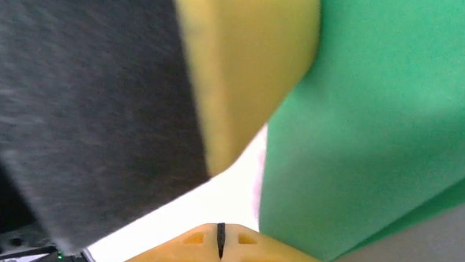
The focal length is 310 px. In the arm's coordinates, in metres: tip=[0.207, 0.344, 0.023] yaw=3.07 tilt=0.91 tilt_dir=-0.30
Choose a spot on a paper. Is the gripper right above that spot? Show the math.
Paper: pixel (362, 88)
Going straight down, the gripper lands at: (256, 223)
Error right in the picture ~ 0.030 m
Error up in the picture ~ 0.048 m
Picture right, in the arm's axes = (cos(yaw), sin(yaw)) = (cos(3.07), sin(3.07)) = (-0.997, 0.072)
Picture up, in the arm's axes = (-sin(yaw), cos(yaw)) = (-0.072, -0.997)
Move = error right * picture right + error up * picture up = 0.030 * (-0.997, 0.072) + 0.048 * (-0.072, -0.997) = (-0.033, -0.046) m
Target = tip + move = (0.207, 0.344) + (-0.033, -0.046) = (0.174, 0.298) m
Distance to move = sqrt((-0.033)**2 + (-0.046)**2) = 0.057 m
Lined up (within 0.02 m)? 0.057 >= 0.02, so no
